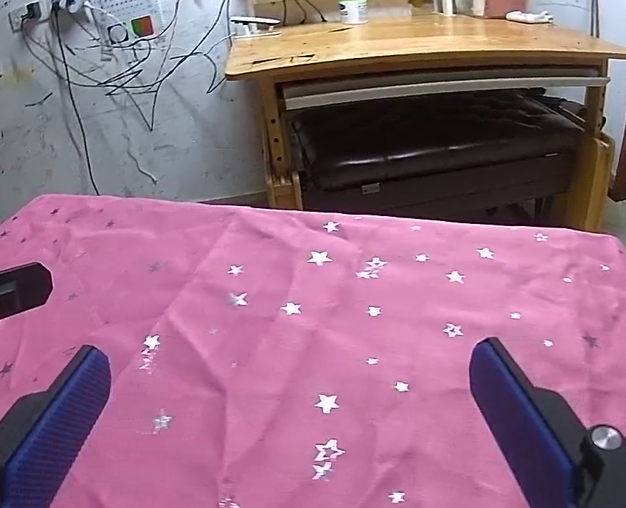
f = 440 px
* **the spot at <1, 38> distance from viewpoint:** 124.6cm
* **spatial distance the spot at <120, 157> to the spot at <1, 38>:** 73.7cm
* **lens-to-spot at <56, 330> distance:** 26.2cm
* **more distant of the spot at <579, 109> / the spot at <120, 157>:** The spot at <120, 157>
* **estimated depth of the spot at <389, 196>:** 112.1cm
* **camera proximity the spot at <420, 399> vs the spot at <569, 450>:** The spot at <569, 450>
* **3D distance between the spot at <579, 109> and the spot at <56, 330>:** 160.9cm
